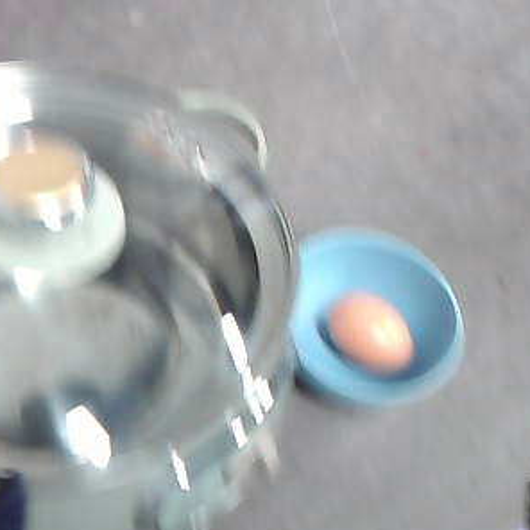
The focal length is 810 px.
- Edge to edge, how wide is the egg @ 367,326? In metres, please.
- 0.061 m.
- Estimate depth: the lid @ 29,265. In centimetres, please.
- 34.4 cm.
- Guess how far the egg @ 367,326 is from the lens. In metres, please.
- 0.507 m.
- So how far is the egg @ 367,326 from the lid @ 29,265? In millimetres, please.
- 231 mm.
